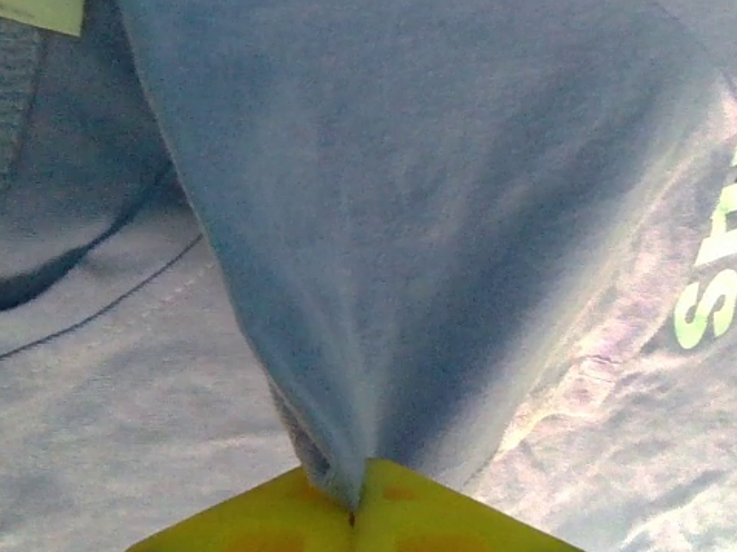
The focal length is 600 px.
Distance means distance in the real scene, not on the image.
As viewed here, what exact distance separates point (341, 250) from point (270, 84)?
4.2 cm

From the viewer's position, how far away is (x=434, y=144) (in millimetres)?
149

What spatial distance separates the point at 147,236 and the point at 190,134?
0.025 m

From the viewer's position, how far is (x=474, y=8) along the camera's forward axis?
14.1cm

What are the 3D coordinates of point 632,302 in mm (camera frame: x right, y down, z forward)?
(88, 9, 203)

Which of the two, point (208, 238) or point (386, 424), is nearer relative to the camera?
point (208, 238)

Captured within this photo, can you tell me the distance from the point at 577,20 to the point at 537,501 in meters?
0.163

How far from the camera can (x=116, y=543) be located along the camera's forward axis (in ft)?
0.493

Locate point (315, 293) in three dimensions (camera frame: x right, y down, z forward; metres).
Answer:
(-0.012, 0.004, 0.137)

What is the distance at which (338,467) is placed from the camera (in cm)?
8.3

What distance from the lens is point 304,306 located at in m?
0.127

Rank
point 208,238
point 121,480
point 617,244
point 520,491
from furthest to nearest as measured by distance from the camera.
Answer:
point 520,491 > point 617,244 > point 121,480 > point 208,238

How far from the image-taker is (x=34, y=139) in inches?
4.40

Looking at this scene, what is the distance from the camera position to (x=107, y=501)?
5.72 inches

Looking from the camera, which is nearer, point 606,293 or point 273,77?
point 273,77

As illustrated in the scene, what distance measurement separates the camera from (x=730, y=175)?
0.201 m

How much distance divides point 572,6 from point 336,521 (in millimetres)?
138

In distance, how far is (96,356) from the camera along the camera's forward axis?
0.432 feet

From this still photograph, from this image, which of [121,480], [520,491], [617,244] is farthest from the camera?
[520,491]

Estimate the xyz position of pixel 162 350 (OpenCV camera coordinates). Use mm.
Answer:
(-48, 17, 138)

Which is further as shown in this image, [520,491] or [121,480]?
[520,491]

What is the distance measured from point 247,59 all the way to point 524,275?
0.296 ft
